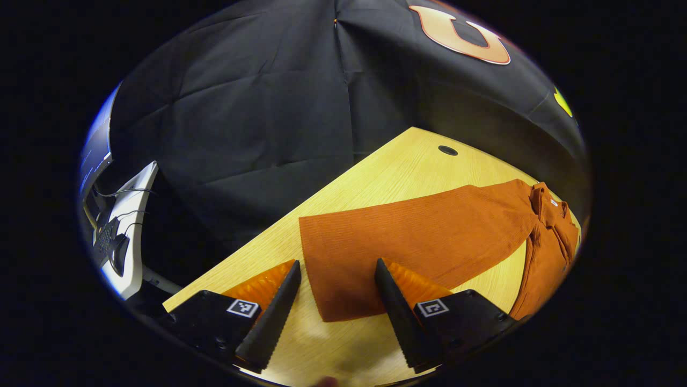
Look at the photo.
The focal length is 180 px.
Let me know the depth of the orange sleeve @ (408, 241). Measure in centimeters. The range from the camera to the orange sleeve @ (408, 241) is 17.5 cm.
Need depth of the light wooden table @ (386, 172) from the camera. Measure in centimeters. The light wooden table @ (386, 172) is at a depth of 28.3 cm.
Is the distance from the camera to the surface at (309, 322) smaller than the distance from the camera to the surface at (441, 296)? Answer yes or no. No.
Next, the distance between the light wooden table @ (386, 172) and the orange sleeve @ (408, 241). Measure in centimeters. The light wooden table @ (386, 172) and the orange sleeve @ (408, 241) sit about 14.9 cm from each other.
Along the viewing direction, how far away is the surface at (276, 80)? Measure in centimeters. The distance between the lens and the surface at (276, 80) is 37.8 cm.
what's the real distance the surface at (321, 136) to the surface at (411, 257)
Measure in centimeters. The distance separating the surface at (321, 136) and the surface at (411, 257) is roughly 51.8 cm.
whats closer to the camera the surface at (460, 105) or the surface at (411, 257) Of the surface at (460, 105) and the surface at (411, 257), the lower depth value goes to the surface at (411, 257).
